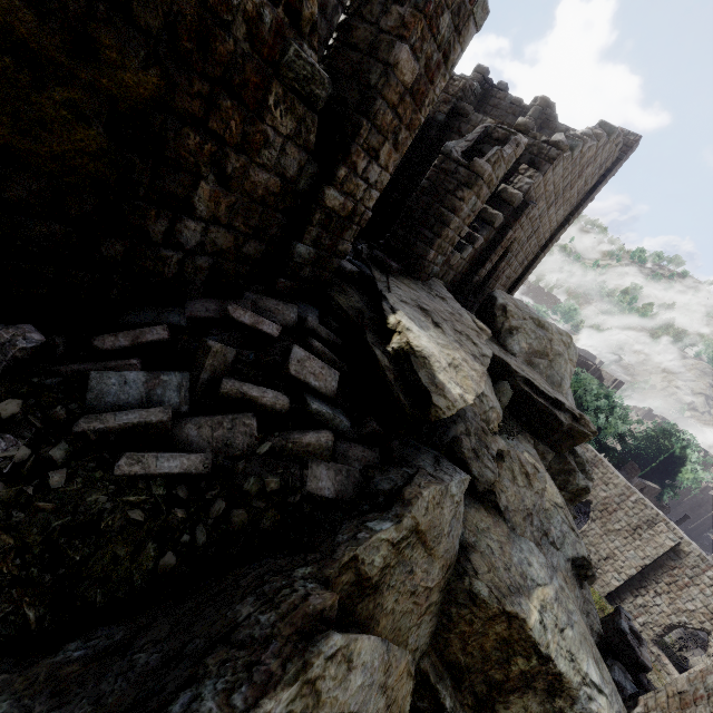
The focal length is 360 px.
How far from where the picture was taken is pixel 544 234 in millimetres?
19469

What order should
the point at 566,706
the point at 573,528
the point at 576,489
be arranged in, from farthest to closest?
the point at 576,489, the point at 573,528, the point at 566,706

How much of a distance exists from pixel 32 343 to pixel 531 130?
620 inches

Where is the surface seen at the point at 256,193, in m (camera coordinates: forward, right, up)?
(4.94, -1.38, 2.26)

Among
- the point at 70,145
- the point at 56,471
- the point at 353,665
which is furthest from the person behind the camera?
the point at 70,145

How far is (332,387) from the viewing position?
5395 mm

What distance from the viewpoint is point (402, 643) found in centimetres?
465

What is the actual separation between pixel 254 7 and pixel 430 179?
6570 mm

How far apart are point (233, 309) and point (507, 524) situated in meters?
6.39

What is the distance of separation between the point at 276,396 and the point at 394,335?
2.62 meters

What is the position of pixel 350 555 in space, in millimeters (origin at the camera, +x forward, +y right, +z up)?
(3658, -63, -2041)

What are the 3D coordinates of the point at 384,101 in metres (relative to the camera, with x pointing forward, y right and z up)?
(5.06, 0.40, 3.61)

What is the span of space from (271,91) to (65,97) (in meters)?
2.09

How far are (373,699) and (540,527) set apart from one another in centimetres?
629

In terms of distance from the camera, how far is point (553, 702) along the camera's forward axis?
5.13m

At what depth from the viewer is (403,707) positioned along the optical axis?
358 centimetres

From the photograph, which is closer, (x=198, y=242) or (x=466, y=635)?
(x=198, y=242)

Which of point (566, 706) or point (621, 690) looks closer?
point (566, 706)

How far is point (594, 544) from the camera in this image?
25328mm

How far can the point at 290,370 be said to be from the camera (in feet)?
16.0

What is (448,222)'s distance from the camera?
9.09 meters

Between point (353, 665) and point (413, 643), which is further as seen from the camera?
point (413, 643)

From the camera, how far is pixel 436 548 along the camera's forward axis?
4961mm
